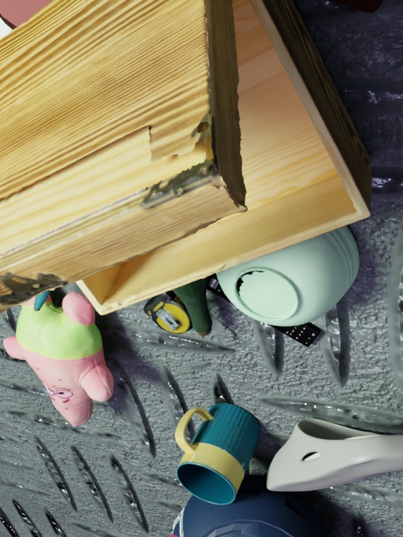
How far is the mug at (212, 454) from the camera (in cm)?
90.2
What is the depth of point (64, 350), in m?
0.887
